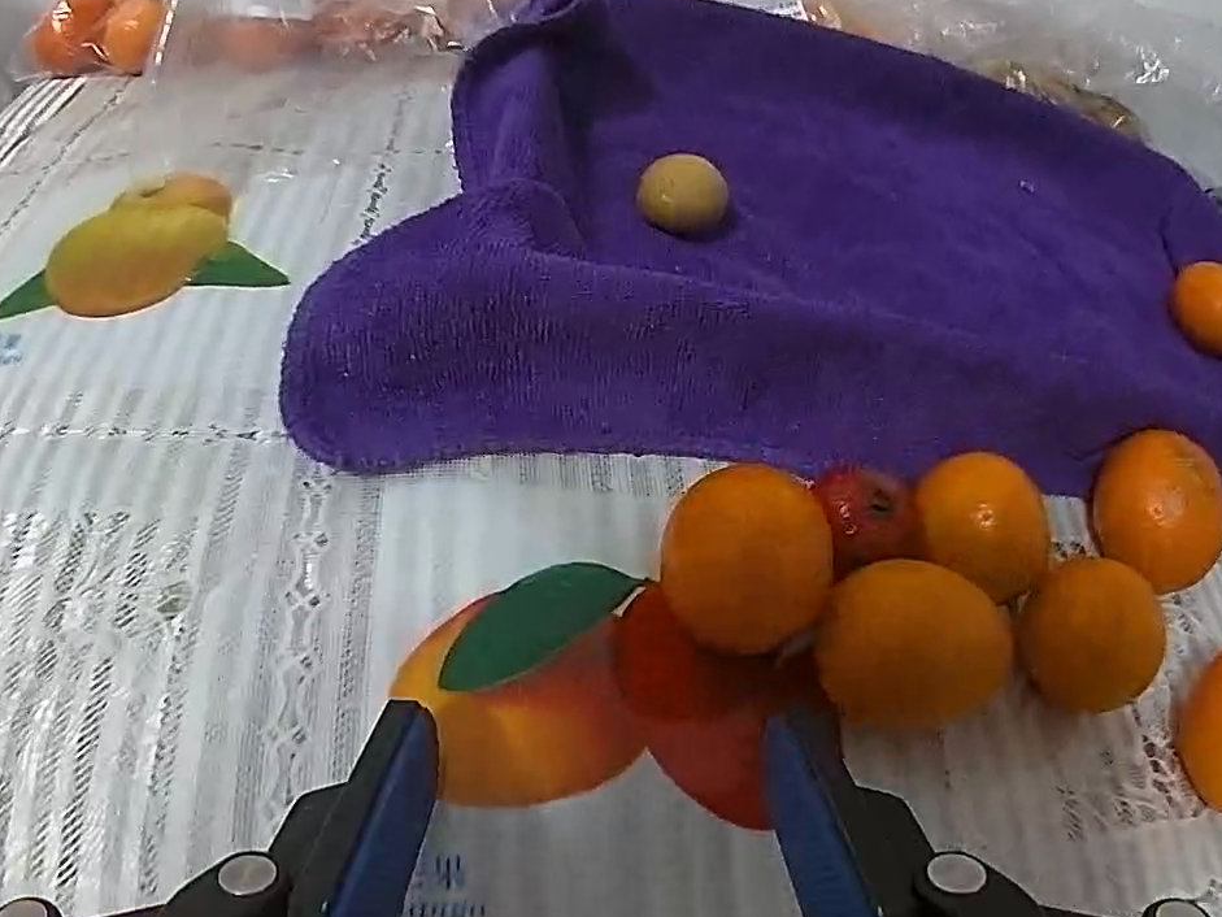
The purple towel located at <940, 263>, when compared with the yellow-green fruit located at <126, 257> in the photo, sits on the right.
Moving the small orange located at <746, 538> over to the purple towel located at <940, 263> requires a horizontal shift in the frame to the right.
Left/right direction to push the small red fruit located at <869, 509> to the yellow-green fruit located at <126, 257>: left.
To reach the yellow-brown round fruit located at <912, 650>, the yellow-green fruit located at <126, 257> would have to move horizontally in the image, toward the right.
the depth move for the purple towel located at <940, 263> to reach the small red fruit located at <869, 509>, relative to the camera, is closer
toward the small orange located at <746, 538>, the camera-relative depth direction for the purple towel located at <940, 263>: closer
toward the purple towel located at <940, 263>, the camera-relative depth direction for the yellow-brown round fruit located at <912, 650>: farther
